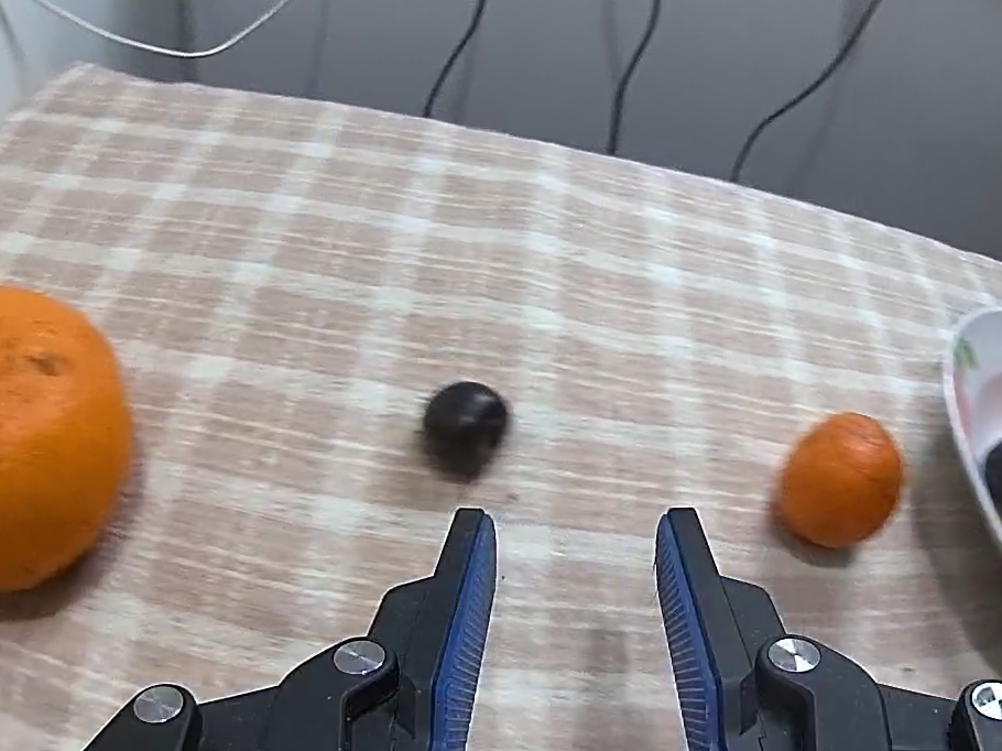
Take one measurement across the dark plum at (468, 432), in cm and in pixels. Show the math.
Real span ≈ 2.2 cm
Opposite edges: (426, 404), (499, 452)
Span in the image = √((499 − 426)² + (452 − 404)²) = 87 px
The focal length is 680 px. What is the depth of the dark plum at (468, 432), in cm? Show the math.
Distance from the camera = focal length × real span / span in the image = 680 × 2.2 / 87 = 17.2 cm
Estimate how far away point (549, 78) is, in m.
0.46
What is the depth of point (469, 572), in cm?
10.2
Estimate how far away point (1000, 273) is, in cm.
34.9
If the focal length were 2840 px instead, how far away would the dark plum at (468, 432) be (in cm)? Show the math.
Distance from the camera = focal length × real span / span in the image = 2840 × 2.2 / 87 = 71.8 cm
